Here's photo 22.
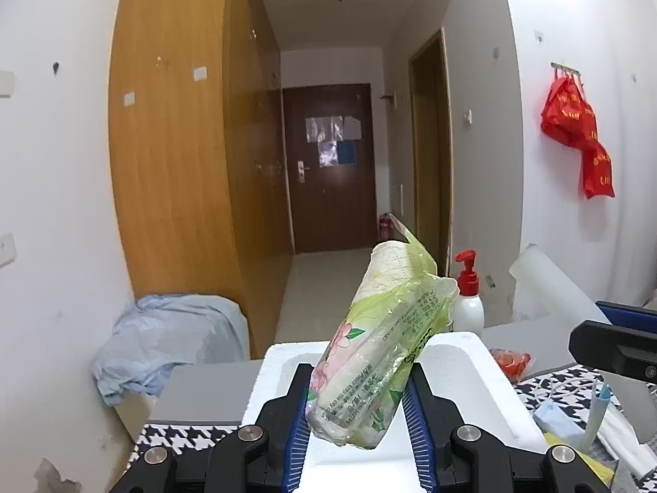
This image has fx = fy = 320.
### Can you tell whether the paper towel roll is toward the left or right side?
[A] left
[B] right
[B] right

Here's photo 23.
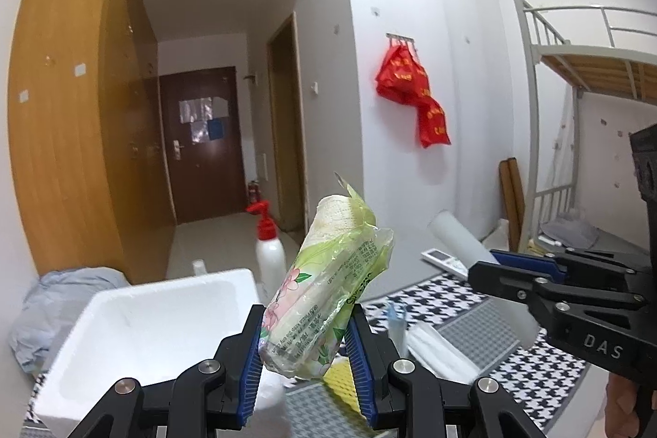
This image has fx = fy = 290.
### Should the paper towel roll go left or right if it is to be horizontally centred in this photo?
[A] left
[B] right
[A] left

